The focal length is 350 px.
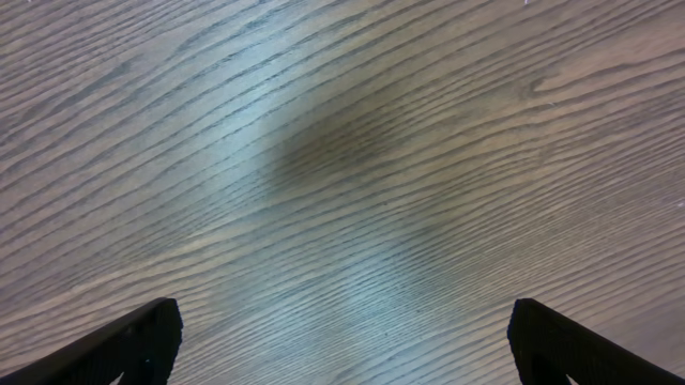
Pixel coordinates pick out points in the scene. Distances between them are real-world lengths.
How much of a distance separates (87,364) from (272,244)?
195 mm

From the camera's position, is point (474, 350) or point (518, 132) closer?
point (518, 132)

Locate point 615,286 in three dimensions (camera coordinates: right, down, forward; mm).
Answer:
(241, 83, 299)

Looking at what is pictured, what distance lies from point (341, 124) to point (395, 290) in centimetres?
13.9

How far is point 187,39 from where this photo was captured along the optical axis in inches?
8.39

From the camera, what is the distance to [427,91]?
0.236 metres

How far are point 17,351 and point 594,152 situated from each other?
46.3cm

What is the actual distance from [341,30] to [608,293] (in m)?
0.313

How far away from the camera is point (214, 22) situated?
8.34 inches

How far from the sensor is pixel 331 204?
253mm

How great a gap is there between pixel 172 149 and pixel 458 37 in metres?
0.203

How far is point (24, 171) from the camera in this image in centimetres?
22.6

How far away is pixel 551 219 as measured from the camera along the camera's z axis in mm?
274

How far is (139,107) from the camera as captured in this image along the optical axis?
0.222 metres

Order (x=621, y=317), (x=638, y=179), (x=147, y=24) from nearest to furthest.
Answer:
1. (x=147, y=24)
2. (x=638, y=179)
3. (x=621, y=317)

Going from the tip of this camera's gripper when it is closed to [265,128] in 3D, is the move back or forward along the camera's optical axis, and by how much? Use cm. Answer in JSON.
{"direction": "forward", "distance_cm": 13.8}

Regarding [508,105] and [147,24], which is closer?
[147,24]

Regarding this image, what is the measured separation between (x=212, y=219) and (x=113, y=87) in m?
0.105

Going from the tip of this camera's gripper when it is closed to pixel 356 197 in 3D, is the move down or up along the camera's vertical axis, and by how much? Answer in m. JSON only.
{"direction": "up", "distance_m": 0.030}

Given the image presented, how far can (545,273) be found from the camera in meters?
0.288

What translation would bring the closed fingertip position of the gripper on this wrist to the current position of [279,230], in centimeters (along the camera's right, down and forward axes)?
(-4.3, -0.6, 16.0)

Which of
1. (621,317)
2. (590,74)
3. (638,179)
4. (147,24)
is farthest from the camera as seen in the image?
(621,317)

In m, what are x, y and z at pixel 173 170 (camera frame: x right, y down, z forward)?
(-0.112, -0.014, 0.235)

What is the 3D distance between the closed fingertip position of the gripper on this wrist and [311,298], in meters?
0.186

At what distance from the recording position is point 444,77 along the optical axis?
234 mm

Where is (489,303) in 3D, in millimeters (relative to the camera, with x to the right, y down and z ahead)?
(126, 94, 291)

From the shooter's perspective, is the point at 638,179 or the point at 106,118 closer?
the point at 106,118
